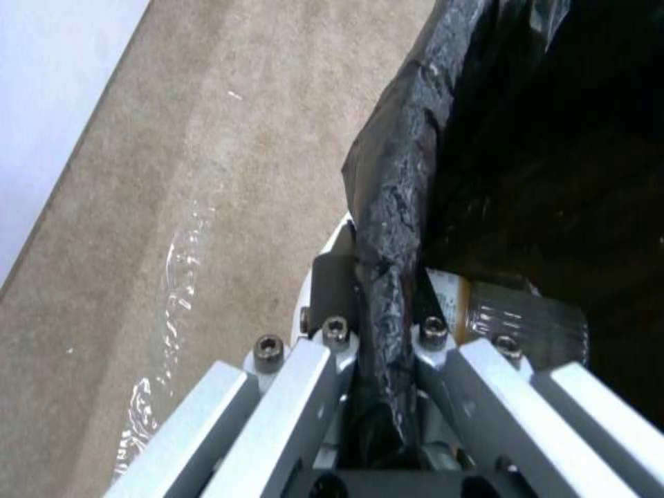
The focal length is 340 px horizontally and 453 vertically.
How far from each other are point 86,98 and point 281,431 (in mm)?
620

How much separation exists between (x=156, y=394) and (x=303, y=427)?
1.434 ft

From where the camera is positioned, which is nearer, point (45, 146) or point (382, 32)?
point (45, 146)

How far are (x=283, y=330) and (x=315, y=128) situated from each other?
334mm

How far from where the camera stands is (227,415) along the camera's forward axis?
77 mm

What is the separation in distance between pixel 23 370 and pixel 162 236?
0.202m

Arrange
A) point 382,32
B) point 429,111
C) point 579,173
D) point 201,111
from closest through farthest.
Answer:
point 429,111
point 579,173
point 201,111
point 382,32

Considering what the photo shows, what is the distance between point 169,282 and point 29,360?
17.1 cm

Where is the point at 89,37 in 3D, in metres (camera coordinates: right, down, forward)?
(-0.356, -0.234, 0.493)

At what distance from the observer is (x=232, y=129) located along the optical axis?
624 mm

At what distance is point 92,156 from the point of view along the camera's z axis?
533 mm

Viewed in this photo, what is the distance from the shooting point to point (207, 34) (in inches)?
27.82

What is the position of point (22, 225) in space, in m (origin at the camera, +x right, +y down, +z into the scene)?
(-0.405, -0.023, 0.440)

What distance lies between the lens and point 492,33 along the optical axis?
133mm

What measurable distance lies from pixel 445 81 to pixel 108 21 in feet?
2.026

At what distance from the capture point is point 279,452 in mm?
64

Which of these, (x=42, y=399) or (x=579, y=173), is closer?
(x=579, y=173)

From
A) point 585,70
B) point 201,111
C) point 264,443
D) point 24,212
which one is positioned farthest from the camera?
point 201,111

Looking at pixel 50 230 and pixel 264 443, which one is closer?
pixel 264 443

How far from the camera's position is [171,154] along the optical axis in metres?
0.571

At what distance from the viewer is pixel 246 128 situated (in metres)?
0.634

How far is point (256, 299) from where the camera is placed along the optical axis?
1.694ft

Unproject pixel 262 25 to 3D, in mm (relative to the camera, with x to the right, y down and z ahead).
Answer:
(-156, -382, 766)
